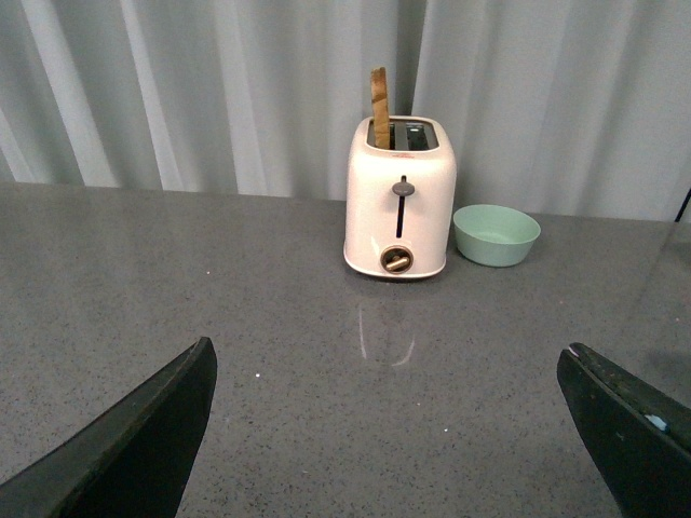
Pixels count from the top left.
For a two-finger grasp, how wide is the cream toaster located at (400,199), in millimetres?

roughly 124 millimetres

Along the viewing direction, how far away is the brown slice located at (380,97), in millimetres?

The brown slice located at (380,97) sits about 520 millimetres away.

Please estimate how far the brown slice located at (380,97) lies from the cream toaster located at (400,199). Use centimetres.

About 13.6 centimetres apart.

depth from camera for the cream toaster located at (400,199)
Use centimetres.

Roughly 48.2 centimetres.

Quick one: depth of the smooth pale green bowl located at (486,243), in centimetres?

About 57.1 centimetres.

